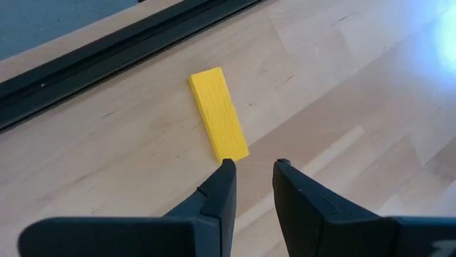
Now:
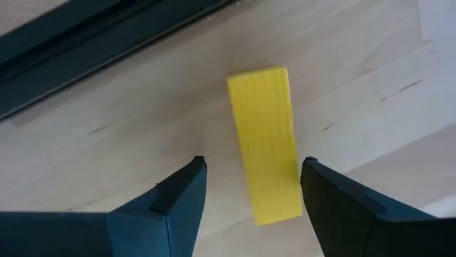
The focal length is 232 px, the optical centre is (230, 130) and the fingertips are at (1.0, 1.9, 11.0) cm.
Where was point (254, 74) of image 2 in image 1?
[205, 72]
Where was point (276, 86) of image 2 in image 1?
[217, 78]
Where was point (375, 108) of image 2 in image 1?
[273, 92]
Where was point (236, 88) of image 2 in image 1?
[196, 81]
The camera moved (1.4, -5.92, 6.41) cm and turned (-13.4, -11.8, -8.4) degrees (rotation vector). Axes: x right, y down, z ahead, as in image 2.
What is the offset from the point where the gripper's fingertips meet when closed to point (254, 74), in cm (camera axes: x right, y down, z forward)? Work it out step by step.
Match in image 1: (205, 72)
Lens distortion: small
Corrected for the turn = (205, 72) rotated by (13.4, 11.8, 8.4) degrees = (267, 10)
Shift in y = 10 - 74 = -64 px
Pixels from centre = 10 - 130 = -120 px
Depth = (focal length * move down - pixels from centre * move ahead) / shift = (232 * (-5.92) - (-120) * 6.41) / (-64) = (-1373.44 - (-769.2)) / (-64) = -604.24 / (-64) = 9.4 cm
Right of the camera = (x - centre x) * depth / focal length = (254 - 230) * 9.4 / 232 = 1.0 cm
Down from the camera = (y - centre y) * depth / focal length = (74 - 130) * 9.4 / 232 = -2.3 cm
Offset = (right, down, depth) - fingertips = (1.0, -2.3, 9.4) - (1.0, 1.9, 11.0) = (0.0, -4.2, -1.6) cm
Would closing now pinch that exact spot? no
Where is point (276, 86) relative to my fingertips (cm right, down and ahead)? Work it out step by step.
Match in image 1: (217, 78)
Lens distortion: small
Corrected for the turn = (217, 78) rotated by (13.4, 11.8, 8.4) degrees = (279, 18)
Shift in y = 18 - 86 = -68 px
Pixels from centre = 18 - 130 = -112 px
Depth = (focal length * move down - pixels from centre * move ahead) / shift = (232 * (-5.92) - (-112) * 6.41) / (-68) = (-1373.44 - (-717.92)) / (-68) = -655.52 / (-68) = 9.6 cm
Right of the camera = (x - centre x) * depth / focal length = (276 - 230) * 9.6 / 232 = 1.9 cm
Down from the camera = (y - centre y) * depth / focal length = (86 - 130) * 9.6 / 232 = -1.8 cm
Offset = (right, down, depth) - fingertips = (1.9, -1.8, 9.6) - (1.0, 1.9, 11.0) = (0.9, -3.7, -1.4) cm
Would closing now pinch that exact spot? no
